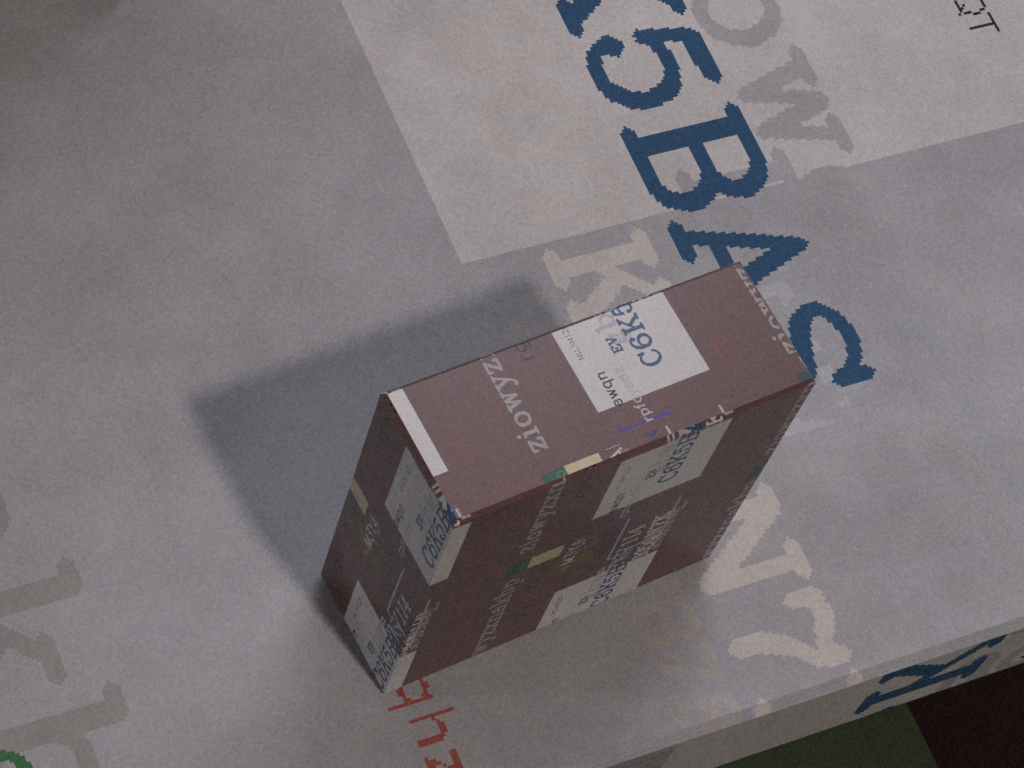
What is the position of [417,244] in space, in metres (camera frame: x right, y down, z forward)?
(-0.021, -0.030, 0.585)

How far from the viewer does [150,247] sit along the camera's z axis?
0.570 m

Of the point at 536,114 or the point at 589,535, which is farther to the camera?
the point at 536,114

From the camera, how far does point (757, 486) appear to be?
57.2 cm

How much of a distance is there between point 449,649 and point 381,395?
71 mm

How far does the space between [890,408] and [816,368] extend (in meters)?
0.018

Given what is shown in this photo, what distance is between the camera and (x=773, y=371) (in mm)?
495

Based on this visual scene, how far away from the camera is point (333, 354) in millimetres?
567

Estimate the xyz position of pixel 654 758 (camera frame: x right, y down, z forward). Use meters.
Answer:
(0.029, 0.076, 0.543)

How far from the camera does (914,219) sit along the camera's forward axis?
0.616m

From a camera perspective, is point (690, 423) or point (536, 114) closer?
point (690, 423)

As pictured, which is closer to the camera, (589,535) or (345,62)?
(589,535)

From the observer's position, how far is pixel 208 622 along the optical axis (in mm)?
530

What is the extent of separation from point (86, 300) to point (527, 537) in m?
0.124

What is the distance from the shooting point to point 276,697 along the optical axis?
0.525 m

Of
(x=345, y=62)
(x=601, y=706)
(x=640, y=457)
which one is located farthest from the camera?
(x=345, y=62)

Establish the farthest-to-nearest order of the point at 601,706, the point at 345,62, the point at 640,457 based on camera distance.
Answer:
the point at 345,62, the point at 601,706, the point at 640,457

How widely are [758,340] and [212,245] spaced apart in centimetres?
13.5

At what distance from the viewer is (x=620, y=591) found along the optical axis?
21.64 inches

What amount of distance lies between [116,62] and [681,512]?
0.168 m

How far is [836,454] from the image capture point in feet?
1.903

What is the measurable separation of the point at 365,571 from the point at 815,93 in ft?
0.599

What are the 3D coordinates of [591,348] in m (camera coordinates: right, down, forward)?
(0.014, -0.006, 0.490)
